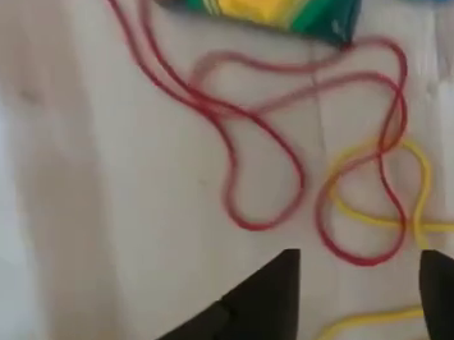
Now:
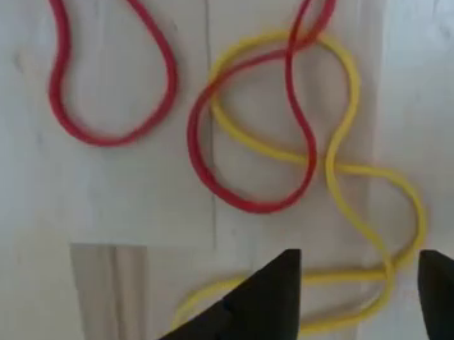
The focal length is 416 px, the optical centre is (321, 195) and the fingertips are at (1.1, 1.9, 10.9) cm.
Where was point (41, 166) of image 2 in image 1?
[216, 248]
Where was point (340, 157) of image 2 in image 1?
[423, 220]
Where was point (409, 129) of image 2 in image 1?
out of view
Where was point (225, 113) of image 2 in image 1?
[339, 199]
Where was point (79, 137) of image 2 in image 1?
[242, 226]
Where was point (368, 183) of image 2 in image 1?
[447, 237]
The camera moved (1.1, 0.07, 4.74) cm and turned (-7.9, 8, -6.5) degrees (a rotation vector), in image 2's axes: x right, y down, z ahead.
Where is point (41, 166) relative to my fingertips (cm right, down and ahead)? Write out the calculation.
Match in image 1: (216, 248)
Lens distortion: small
With the camera's turn undone = (216, 248) rotated by (7.9, -8, 6.5) degrees = (150, 175)
Disparity in x = 150 - 41 = 109 px
Pixels from centre = 150 - 321 = -171 px
Depth = (focal length × move right - pixels from centre × move ahead) / disparity = (416 × 1.1 - (-171) × 4.74) / 109 = (457.6 - (-810.54)) / 109 = 1268.14 / 109 = 11.6 cm
Right of the camera = (x - centre x) × depth / focal length = (41 - 321) × 11.6 / 416 = -7.8 cm
Down from the camera = (y - centre y) × depth / focal length = (166 - 195) × 11.6 / 416 = -0.8 cm
Offset = (right, down, depth) - fingertips = (-7.8, -0.8, 11.6) - (1.1, 1.9, 10.9) = (-8.9, -2.7, 0.7) cm
Between the fingers? no
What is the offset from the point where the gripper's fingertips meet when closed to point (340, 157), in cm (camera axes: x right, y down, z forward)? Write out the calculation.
Match in image 1: (423, 220)
Lens distortion: small
With the camera's turn undone = (423, 220) rotated by (7.9, -8, 6.5) degrees = (363, 171)
Disparity in x = 363 - 340 = 23 px
Pixels from centre = 363 - 321 = 42 px
Depth = (focal length × move right - pixels from centre × move ahead) / disparity = (416 × 1.1 - 42 × 4.74) / 23 = (457.6 - 199.08) / 23 = 258.52 / 23 = 11.2 cm
Right of the camera = (x - centre x) × depth / focal length = (340 - 321) × 11.2 / 416 = 0.5 cm
Down from the camera = (y - centre y) × depth / focal length = (157 - 195) × 11.2 / 416 = -1.0 cm
Offset = (right, down, depth) - fingertips = (0.5, -1.0, 11.2) - (1.1, 1.9, 10.9) = (-0.6, -2.9, 0.3) cm
Between the fingers? no
